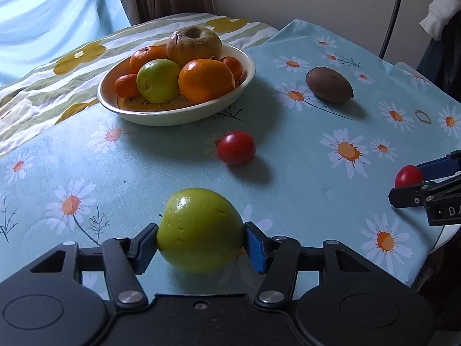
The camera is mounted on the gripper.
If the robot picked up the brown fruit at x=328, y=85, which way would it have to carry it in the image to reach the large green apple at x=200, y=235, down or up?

down

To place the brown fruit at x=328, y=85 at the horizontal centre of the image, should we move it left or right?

left

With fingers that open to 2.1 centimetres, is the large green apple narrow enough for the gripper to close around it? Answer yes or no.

no

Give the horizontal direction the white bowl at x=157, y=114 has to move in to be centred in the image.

right

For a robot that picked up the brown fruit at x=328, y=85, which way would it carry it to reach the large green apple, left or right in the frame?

left

